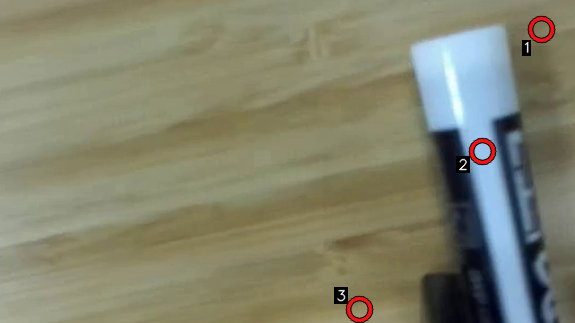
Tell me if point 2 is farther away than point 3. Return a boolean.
false
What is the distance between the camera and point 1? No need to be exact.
161 mm
